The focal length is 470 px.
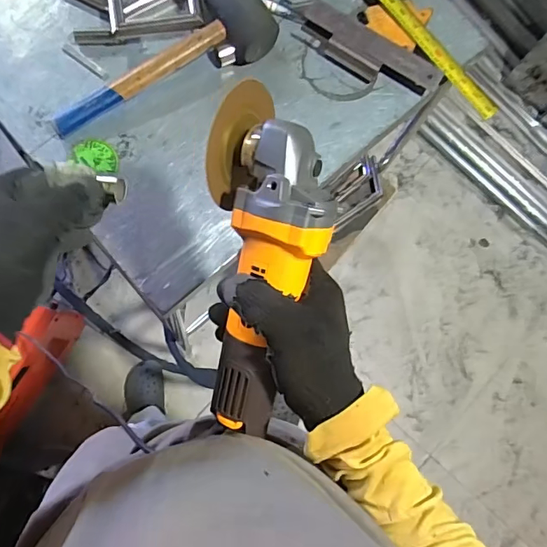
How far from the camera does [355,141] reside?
646 mm

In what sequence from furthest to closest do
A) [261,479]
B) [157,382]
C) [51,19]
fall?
[157,382] > [51,19] > [261,479]

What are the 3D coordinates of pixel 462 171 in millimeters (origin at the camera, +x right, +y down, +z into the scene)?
(656, -354, 1710)

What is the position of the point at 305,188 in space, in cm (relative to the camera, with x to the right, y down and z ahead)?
(2.2, -6.2, 35.0)

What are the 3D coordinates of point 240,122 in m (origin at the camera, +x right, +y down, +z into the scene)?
(-0.027, -0.117, 0.370)

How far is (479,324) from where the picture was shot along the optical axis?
5.109 feet

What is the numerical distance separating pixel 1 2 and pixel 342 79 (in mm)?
470

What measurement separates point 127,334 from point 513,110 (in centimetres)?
156.5

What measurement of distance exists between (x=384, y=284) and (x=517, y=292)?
45.0 cm

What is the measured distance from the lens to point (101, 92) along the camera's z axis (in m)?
0.59

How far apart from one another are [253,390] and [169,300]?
0.22 metres

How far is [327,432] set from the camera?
359 mm

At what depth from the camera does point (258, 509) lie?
0.29 metres

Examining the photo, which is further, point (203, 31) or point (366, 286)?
point (366, 286)

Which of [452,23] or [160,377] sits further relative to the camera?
[160,377]

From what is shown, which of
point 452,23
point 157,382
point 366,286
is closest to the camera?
point 452,23

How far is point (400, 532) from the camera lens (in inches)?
13.47

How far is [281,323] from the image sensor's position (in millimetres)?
346

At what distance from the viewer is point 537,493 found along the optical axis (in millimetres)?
1503

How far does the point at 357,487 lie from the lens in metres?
0.36

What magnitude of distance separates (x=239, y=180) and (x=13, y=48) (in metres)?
0.46

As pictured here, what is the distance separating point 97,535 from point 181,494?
5.7 centimetres

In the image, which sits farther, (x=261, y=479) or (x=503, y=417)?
(x=503, y=417)
